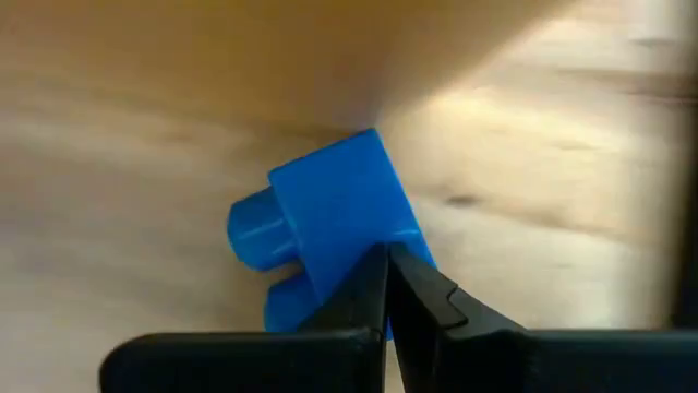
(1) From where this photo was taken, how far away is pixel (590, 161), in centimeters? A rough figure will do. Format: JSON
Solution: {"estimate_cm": 15}
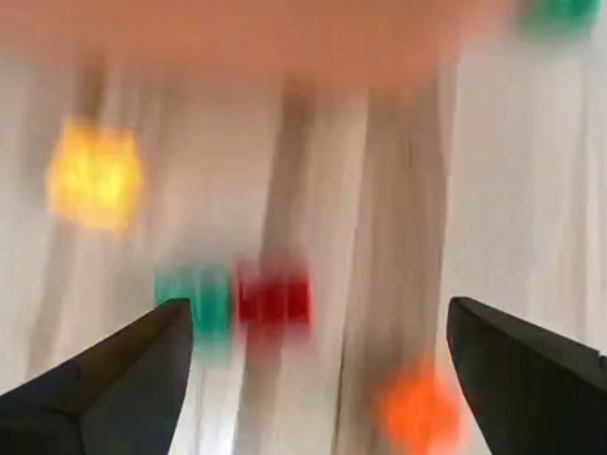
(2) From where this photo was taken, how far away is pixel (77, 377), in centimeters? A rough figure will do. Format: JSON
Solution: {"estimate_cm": 7}
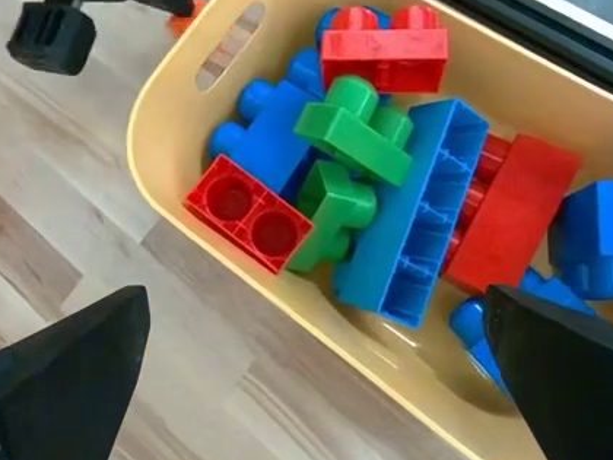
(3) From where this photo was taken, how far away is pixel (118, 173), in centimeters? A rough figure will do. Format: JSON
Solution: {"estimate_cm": 35}
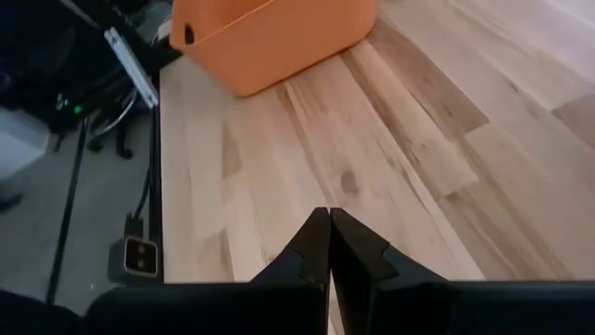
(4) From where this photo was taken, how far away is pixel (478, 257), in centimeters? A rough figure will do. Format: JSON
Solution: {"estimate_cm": 25}
